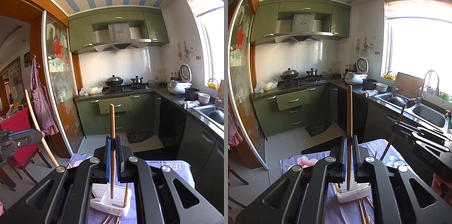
i need the depth for the table at (392, 158)
Answer in inches. Return JSON.
Answer: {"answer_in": 18.5}
Find the distance between the holder at (355, 194) and the camera. Answer in inches. Return JSON.
Answer: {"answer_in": 9.6}
what depth is the surface at (317, 109) at
Answer in inches. Return JSON.
Answer: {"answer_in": 70.2}
How far back from the lens is the surface at (366, 126) (inches)? Return JSON.
Answer: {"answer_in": 46.3}
Which of the two, the surface at (325, 66) or the surface at (382, 67), is further from the camera? Return JSON.
Answer: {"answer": "surface at (325, 66)"}
Which one is farther, camera-wise: the surface at (411, 120) or the surface at (382, 112)? Return JSON.
Answer: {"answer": "surface at (382, 112)"}
distance camera the surface at (308, 96)
Answer in inches. Return JSON.
Answer: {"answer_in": 62.5}
